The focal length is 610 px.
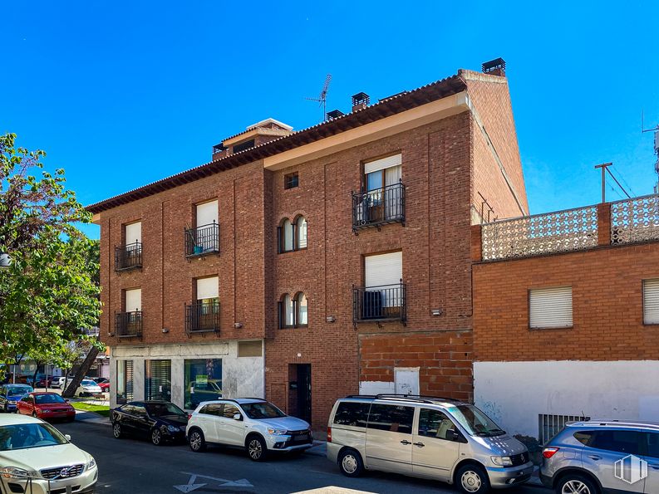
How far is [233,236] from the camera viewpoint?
22609 millimetres

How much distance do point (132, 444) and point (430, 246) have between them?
11.0 meters

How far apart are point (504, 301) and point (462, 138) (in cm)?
474

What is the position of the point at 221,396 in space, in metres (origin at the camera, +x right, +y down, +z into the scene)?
(-4.02, 5.57, 22.64)

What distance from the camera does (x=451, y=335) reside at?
1662cm

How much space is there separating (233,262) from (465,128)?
9.98 m

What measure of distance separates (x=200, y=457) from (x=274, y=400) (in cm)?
527

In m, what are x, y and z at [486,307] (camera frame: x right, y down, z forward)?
(4.11, 1.59, 15.92)

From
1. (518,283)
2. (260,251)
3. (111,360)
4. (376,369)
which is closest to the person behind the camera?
(518,283)

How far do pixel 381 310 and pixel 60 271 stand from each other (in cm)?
909

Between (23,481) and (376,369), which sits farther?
(376,369)

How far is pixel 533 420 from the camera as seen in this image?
1473 centimetres

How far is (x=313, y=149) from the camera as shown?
66.7ft

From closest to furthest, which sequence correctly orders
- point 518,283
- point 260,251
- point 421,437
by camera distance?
point 421,437 → point 518,283 → point 260,251

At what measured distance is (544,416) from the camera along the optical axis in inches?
576

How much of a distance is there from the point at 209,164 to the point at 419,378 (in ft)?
37.9

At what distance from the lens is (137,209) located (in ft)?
89.0

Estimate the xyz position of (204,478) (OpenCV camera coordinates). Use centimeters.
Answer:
(-266, 495, 1300)

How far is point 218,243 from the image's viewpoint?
75.9ft

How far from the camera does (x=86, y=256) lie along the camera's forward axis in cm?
4178

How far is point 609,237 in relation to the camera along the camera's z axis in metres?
14.2

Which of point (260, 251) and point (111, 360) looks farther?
point (111, 360)

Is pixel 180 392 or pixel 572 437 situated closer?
pixel 572 437
